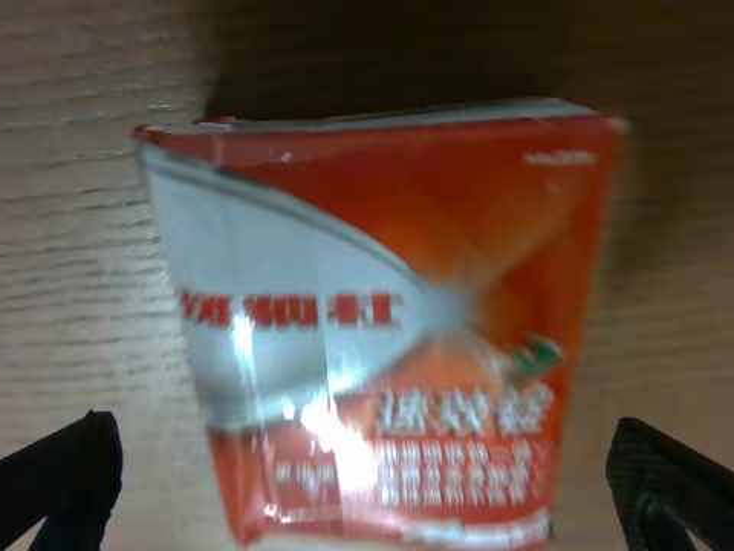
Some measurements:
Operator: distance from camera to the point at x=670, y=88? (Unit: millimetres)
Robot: 96 mm
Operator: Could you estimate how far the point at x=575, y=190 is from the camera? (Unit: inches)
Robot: 2.7 in
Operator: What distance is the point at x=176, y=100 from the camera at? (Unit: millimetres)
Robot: 98 mm
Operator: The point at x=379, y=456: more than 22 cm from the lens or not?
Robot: no
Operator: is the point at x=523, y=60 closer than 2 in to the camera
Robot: no
